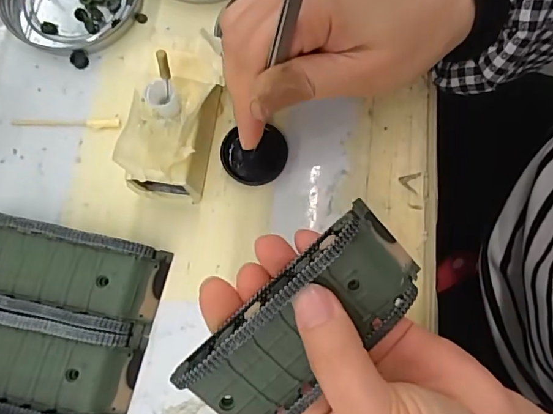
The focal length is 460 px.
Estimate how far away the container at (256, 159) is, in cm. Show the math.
Edge pixels: (219, 155), (288, 155)
True span ≈ 3.8 cm
Span in pixels = 288 − 219 = 69 px
Distance from the camera = focal length × true span / span in pixels = 460 × 3.8 / 69 = 25.3 cm
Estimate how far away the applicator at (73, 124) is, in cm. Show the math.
Edge pixels: (12, 125), (121, 124)
True span ≈ 6.1 cm
Span in pixels = √((121 − 12)² + (125 − 124)²) = 109 px
Distance from the camera = focal length × true span / span in pixels = 460 × 6.1 / 109 = 25.7 cm
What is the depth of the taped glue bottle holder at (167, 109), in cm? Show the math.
Edge pixels: (198, 36), (165, 195)
True span ≈ 8.5 cm
Span in pixels = √((198 − 165)² + (195 − 36)²) = 162 px
Distance from the camera = focal length × true span / span in pixels = 460 × 8.5 / 162 = 24.1 cm
